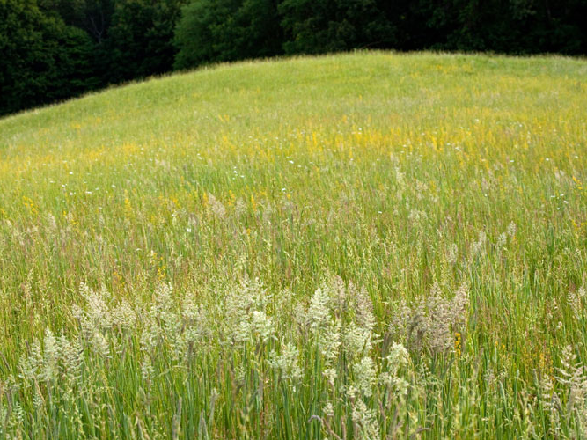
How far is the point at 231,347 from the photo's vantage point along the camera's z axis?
1.59m

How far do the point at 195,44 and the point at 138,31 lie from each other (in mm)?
10111

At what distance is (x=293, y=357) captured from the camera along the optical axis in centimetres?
156

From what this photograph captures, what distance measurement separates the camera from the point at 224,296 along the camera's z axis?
7.58ft

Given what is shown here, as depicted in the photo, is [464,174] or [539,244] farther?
[464,174]

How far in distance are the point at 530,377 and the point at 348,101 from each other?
42.6 ft

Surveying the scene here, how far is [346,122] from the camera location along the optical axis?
9831 mm

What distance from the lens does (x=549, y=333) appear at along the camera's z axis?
2.07 metres

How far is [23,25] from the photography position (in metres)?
50.6

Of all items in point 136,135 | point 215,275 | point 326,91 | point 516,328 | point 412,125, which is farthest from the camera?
point 326,91

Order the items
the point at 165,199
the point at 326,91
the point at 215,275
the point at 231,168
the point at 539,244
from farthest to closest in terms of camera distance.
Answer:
the point at 326,91, the point at 231,168, the point at 165,199, the point at 539,244, the point at 215,275

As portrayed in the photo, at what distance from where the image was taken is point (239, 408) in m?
1.35

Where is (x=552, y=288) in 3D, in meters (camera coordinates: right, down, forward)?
(1.29, 0.34, 2.55)

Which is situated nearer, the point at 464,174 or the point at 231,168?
the point at 464,174

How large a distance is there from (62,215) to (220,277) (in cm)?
298

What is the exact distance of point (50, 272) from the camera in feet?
10.2

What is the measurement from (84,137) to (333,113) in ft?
20.8

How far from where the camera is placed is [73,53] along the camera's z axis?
53.5 m

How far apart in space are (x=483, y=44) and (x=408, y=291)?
129 ft

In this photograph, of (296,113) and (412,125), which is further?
(296,113)

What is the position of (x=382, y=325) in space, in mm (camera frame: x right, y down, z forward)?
(381, 451, 2213)

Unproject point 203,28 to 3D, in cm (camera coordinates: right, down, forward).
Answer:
(-821, -1753, 4764)

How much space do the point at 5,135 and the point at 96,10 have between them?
159 ft
